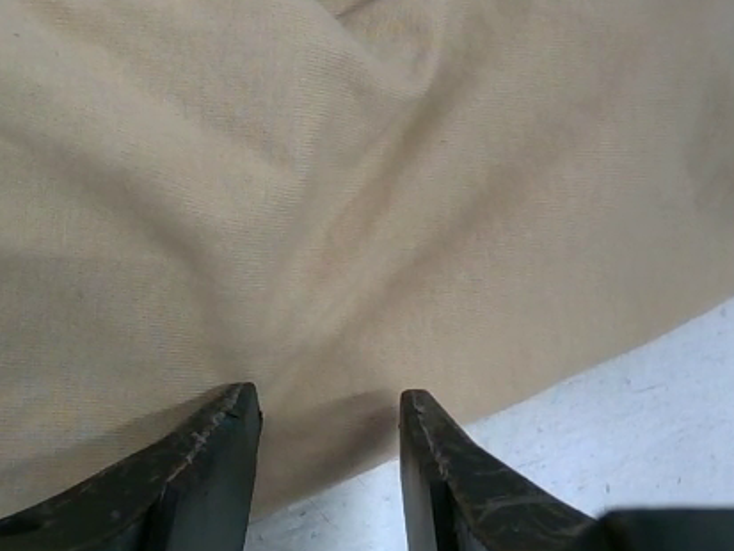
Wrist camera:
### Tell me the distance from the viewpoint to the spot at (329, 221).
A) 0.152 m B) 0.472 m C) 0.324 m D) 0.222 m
A) 0.152 m

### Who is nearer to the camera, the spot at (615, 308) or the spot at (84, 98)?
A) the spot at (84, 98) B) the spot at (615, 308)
A) the spot at (84, 98)

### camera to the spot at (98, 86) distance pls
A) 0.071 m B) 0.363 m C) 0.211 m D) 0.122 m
D) 0.122 m

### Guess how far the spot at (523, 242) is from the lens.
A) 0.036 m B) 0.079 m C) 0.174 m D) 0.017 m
C) 0.174 m

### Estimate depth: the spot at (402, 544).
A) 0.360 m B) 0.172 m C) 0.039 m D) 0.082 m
B) 0.172 m

